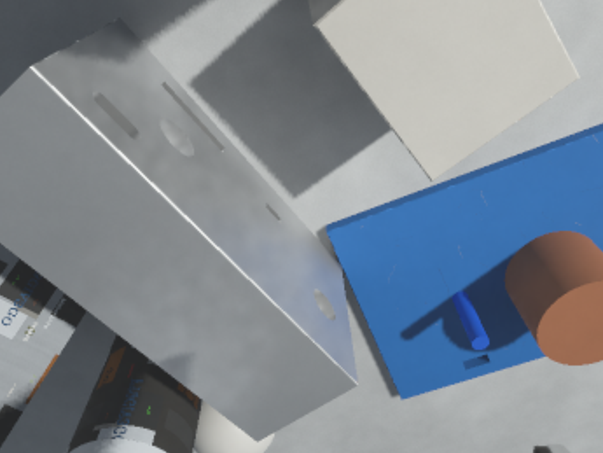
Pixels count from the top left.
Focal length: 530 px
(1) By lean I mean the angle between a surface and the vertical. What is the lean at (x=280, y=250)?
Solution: about 0 deg
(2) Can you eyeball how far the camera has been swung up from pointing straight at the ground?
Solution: about 29 deg
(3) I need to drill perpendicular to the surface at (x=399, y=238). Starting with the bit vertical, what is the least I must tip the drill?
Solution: about 0 deg
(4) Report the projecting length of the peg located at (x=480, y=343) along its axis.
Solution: about 4.1 centimetres
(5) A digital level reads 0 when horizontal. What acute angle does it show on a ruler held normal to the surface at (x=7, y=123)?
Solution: about 90 deg
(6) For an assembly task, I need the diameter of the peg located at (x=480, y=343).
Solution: about 0.9 centimetres
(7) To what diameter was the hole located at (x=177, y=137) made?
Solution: about 1.9 centimetres
